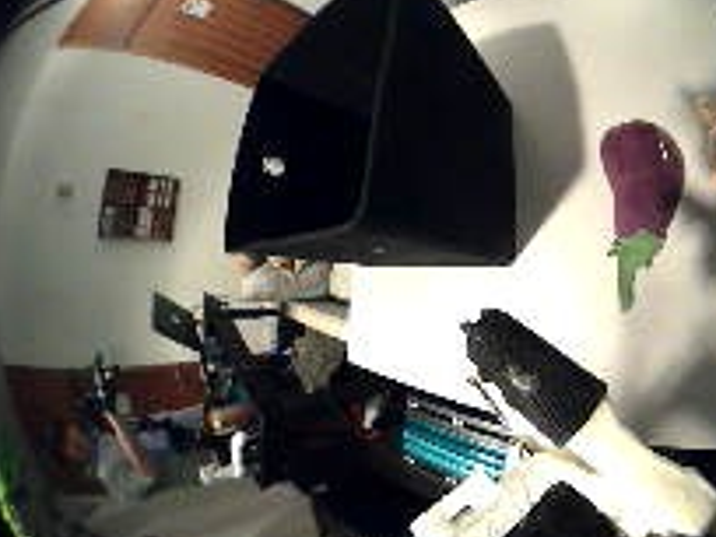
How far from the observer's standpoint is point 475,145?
22.5 centimetres

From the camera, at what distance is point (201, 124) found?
2092mm

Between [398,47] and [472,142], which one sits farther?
[472,142]

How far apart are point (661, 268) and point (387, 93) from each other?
34.0 centimetres

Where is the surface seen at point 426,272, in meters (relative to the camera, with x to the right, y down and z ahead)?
(0.114, 0.006, 0.435)

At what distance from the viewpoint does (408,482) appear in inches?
51.46

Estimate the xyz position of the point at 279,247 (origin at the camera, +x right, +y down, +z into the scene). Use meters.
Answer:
(-0.067, -0.018, 0.226)

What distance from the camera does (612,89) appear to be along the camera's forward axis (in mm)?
204

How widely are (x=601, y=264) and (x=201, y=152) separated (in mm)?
2762

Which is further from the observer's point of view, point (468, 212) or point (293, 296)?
point (293, 296)

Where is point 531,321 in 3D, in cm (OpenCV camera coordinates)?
(22.6, 7.1, 29.5)

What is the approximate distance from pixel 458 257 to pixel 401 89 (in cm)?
16.5

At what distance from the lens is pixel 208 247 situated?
2306mm

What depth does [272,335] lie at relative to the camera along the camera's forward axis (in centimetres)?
276.1

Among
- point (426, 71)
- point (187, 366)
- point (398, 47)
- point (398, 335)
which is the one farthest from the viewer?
point (187, 366)

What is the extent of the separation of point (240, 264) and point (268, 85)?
2.616 ft

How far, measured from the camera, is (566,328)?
258 mm

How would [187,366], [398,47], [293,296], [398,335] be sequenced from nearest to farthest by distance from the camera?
[398,47] < [398,335] < [293,296] < [187,366]

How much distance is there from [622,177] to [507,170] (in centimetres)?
14.5

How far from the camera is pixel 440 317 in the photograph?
16.05 inches

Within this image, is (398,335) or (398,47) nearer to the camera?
(398,47)

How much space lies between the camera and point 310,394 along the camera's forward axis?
2.932ft

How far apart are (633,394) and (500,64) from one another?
1.781ft
